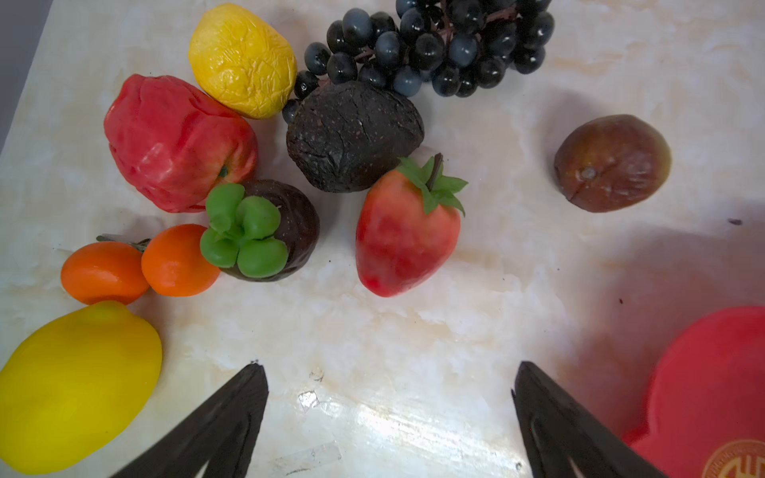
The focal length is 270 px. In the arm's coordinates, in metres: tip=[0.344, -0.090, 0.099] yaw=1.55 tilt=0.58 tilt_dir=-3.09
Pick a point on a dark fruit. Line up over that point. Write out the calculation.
Dark fruit: pixel (317, 52)
Spot straight below the gripper: (392, 322)
Offset right in the image ≈ -0.045 m
Offset up in the image ≈ 0.164 m
Image right, in the arm's axes = (cos(yaw), sin(yaw)) = (cos(1.55), sin(1.55)) = (0.021, 1.000)
Image up, in the arm's axes = (-sin(yaw), cos(yaw)) = (-1.000, 0.021)
Move = offset right × image right + offset up × image up = -0.045 × (0.021, 1.000) + 0.164 × (-1.000, 0.021) = (-0.165, -0.042) m
New position = tip + move = (0.344, -0.090) + (-0.165, -0.042) = (0.179, -0.132) m
Length of the move = √((-0.165)² + (-0.042)²) = 0.170 m
Lined up to begin with (within 0.02 m)? 0.170 ≥ 0.02, so no
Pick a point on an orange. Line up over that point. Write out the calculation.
Orange: pixel (179, 274)
Spot straight below the gripper: (392, 322)
Offset right in the image ≈ -0.125 m
Offset up in the image ≈ 0.032 m
Image right, in the arm's axes = (cos(yaw), sin(yaw)) = (cos(1.55), sin(1.55)) = (0.021, 1.000)
Image up, in the arm's axes = (-sin(yaw), cos(yaw)) = (-1.000, 0.021)
Move = offset right × image right + offset up × image up = -0.125 × (0.021, 1.000) + 0.032 × (-1.000, 0.021) = (-0.035, -0.124) m
New position = tip + move = (0.344, -0.090) + (-0.035, -0.124) = (0.309, -0.214) m
Length of the move = √((-0.035)² + (-0.124)²) = 0.129 m
Lined up to begin with (within 0.02 m)? 0.129 ≥ 0.02, so no
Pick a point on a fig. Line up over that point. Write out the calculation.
Fig: pixel (614, 155)
Spot straight below the gripper: (392, 322)
Offset right in the image ≈ 0.117 m
Offset up in the image ≈ 0.089 m
Image right, in the arm's axes = (cos(yaw), sin(yaw)) = (cos(1.55), sin(1.55)) = (0.021, 1.000)
Image up, in the arm's axes = (-sin(yaw), cos(yaw)) = (-1.000, 0.021)
Move = offset right × image right + offset up × image up = 0.117 × (0.021, 1.000) + 0.089 × (-1.000, 0.021) = (-0.087, 0.119) m
New position = tip + move = (0.344, -0.090) + (-0.087, 0.119) = (0.257, 0.029) m
Length of the move = √((-0.087)² + 0.119²) = 0.147 m
Lined up to begin with (within 0.02 m)? 0.147 ≥ 0.02, so no
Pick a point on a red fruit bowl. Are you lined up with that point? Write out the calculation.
Red fruit bowl: pixel (699, 435)
Spot straight below the gripper: (392, 322)
Offset right in the image ≈ 0.147 m
Offset up in the image ≈ -0.039 m
Image right, in the arm's axes = (cos(yaw), sin(yaw)) = (cos(1.55), sin(1.55)) = (0.021, 1.000)
Image up, in the arm's axes = (-sin(yaw), cos(yaw)) = (-1.000, 0.021)
Move = offset right × image right + offset up × image up = 0.147 × (0.021, 1.000) + (-0.039) × (-1.000, 0.021) = (0.042, 0.146) m
New position = tip + move = (0.344, -0.090) + (0.042, 0.146) = (0.386, 0.056) m
Length of the move = √(0.042² + 0.146²) = 0.152 m
Lined up (within 0.02 m)? 0.152 ≥ 0.02, so no
